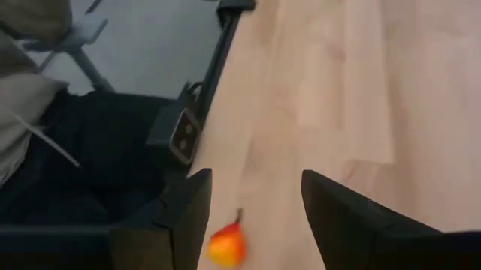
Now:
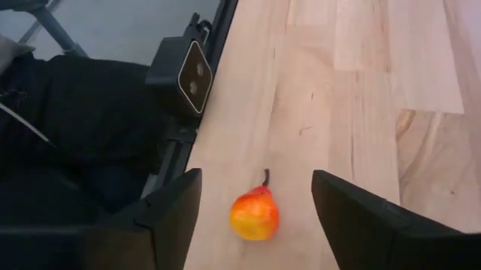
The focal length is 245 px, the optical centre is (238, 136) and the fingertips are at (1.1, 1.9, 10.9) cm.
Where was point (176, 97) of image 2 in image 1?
[170, 153]
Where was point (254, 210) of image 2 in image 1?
[225, 244]
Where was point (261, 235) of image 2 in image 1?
[230, 263]
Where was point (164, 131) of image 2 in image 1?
[162, 174]
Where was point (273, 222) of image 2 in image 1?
[239, 253]
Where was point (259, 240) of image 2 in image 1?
[229, 266]
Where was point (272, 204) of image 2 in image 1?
[239, 239]
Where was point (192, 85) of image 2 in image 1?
[182, 142]
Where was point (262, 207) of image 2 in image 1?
[232, 241]
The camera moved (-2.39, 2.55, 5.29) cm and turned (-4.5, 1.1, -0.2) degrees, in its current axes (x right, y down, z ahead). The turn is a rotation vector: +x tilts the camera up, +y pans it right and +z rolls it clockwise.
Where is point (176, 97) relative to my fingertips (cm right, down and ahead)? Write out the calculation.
Match in image 1: (170, 153)
Lens distortion: small
Corrected for the turn = (170, 153) rotated by (4.5, -1.1, 0.2) degrees = (165, 134)
Shift in y = 134 − 97 = 37 px
Pixels from centre = 134 − 136 = -2 px
Depth = (focal length × move down − pixels from centre × move ahead) ÷ shift = (245 × 2.55 − (-2) × 5.29) ÷ 37 = (624.75 − (-10.58)) ÷ 37 = 635.33 ÷ 37 = 17.2 cm
Right of the camera = (x − centre x) × depth ÷ focal length = (176 − 238) × 17.2 ÷ 245 = -4.4 cm
Down from the camera = (y − centre y) × depth ÷ focal length = (97 − 136) × 17.2 ÷ 245 = -2.7 cm
Offset = (right, down, depth) − fingertips = (-4.4, -2.7, 17.2) − (1.1, 1.9, 10.9) = (-5.5, -4.6, 6.3) cm
Between the fingers? no
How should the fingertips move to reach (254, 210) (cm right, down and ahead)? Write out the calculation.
Match in image 1: (225, 244)
Lens distortion: small
Corrected for the turn = (225, 244) rotated by (4.5, -1.1, 0.2) degrees = (220, 222)
Shift in x = 220 − 254 = -34 px
Pixels from centre = 220 − 238 = -18 px
Depth = (focal length × move right − pixels from centre × move ahead) ÷ shift = (245 × (-2.39) − (-18) × 5.29) ÷ (-34) = (-585.55 − (-95.22)) ÷ (-34) = -490.33 ÷ (-34) = 14.4 cm
Right of the camera = (x − centre x) × depth ÷ focal length = (254 − 238) × 14.4 ÷ 245 = 0.9 cm
Down from the camera = (y − centre y) × depth ÷ focal length = (210 − 136) × 14.4 ÷ 245 = 4.3 cm
Offset = (right, down, depth) − fingertips = (0.9, 4.3, 14.4) − (1.1, 1.9, 10.9) = (-0.2, 2.4, 3.5) cm
Between the fingers? no
